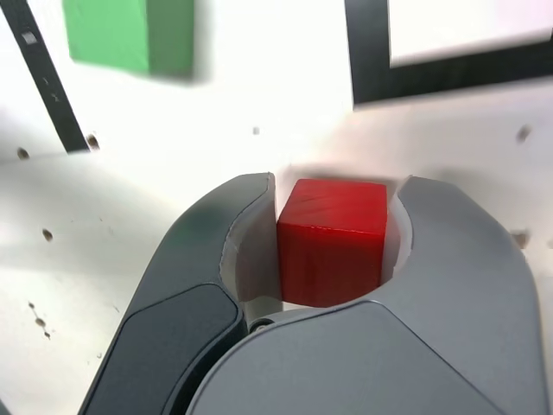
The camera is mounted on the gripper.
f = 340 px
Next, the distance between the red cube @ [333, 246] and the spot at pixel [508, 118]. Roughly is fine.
About 104 mm
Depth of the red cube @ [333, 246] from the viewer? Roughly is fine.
About 123 mm
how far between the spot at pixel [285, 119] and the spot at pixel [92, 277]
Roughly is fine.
About 212 mm
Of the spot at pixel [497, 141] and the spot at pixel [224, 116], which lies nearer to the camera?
The spot at pixel [497, 141]
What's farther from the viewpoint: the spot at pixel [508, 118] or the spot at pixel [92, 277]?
The spot at pixel [92, 277]
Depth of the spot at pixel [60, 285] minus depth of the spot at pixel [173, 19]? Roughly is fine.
About 143 mm
